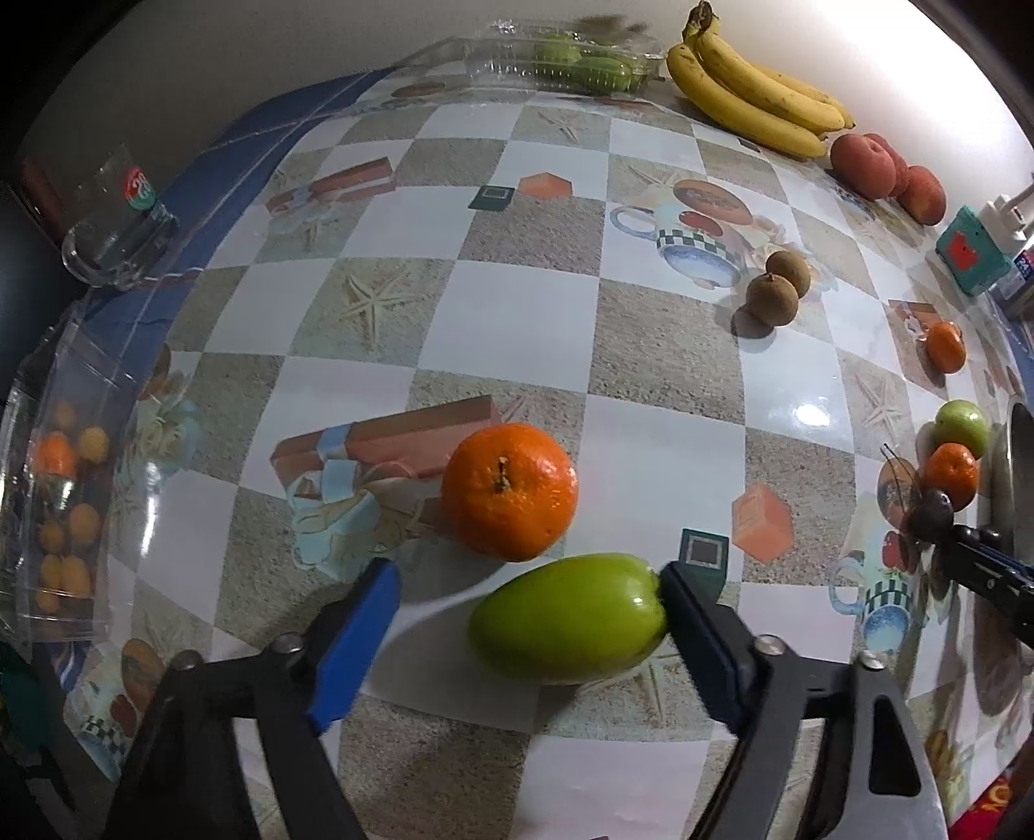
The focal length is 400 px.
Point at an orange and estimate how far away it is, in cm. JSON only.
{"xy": [508, 483], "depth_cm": 10.4}
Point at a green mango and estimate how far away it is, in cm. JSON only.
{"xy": [576, 619], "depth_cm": 9.3}
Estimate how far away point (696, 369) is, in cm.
15.2
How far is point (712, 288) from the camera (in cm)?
16.7
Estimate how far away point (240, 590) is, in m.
0.123
